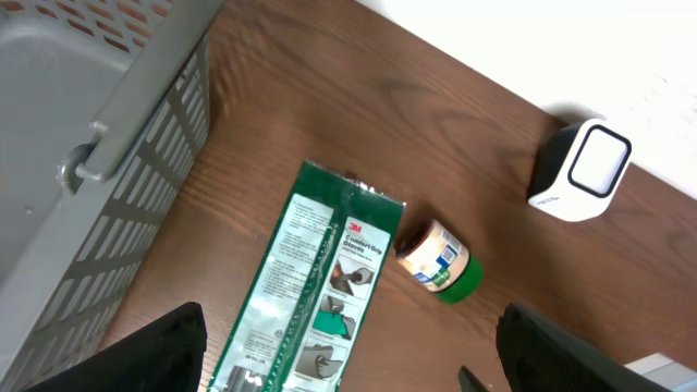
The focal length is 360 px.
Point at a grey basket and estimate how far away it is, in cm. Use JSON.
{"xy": [110, 54], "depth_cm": 37.2}
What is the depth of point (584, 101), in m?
0.498
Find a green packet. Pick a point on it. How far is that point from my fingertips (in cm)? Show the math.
Where the fingertips would meet: at (347, 321), depth ≈ 9.5 cm
Green packet: at (301, 317), depth ≈ 39.4 cm
Forward = object depth - fingertip depth = 39.4 - 9.5 = 29.9 cm
Right of the fingertips ≈ -5.5 cm
Down from the fingertips ≈ 10.1 cm
Distance = √(forward² + right² + down²) = √(29.9² + (-5.5)² + 10.1²) = 32.0 cm
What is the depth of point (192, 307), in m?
0.090
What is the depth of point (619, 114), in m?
0.495
